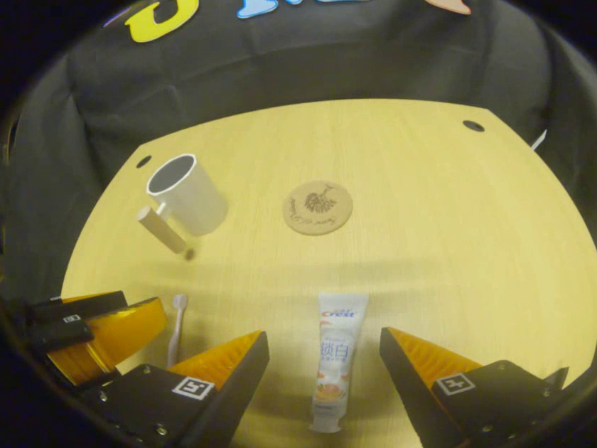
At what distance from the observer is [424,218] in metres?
0.260

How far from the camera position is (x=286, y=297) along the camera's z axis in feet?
0.773

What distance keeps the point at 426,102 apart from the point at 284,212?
537 millimetres

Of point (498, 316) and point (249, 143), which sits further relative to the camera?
point (249, 143)

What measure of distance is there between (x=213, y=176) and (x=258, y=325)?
0.309 metres

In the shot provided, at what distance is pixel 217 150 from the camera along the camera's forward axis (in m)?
0.466

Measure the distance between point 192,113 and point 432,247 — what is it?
79.8cm

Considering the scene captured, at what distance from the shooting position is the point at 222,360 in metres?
0.100

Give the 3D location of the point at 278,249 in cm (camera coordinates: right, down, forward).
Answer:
(-2.5, 3.5, 27.7)

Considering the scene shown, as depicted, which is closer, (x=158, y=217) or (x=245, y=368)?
(x=245, y=368)

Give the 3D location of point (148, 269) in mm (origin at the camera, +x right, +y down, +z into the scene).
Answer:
(-239, 77, 298)

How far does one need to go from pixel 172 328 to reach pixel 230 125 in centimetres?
54.4

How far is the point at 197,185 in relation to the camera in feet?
0.835

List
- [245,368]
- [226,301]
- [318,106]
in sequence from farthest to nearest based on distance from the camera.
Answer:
[318,106]
[226,301]
[245,368]

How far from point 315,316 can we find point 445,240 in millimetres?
185

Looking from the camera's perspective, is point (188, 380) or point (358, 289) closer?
point (188, 380)

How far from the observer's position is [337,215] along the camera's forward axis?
0.288 meters

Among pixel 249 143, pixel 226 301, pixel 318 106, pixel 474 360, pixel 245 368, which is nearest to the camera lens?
pixel 245 368

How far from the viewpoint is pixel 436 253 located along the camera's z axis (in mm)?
229

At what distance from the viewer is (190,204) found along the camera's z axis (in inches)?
10.25

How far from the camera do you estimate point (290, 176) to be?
356 mm

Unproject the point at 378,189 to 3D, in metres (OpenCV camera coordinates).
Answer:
(0.112, -0.056, 0.306)

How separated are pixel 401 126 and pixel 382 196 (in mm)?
234
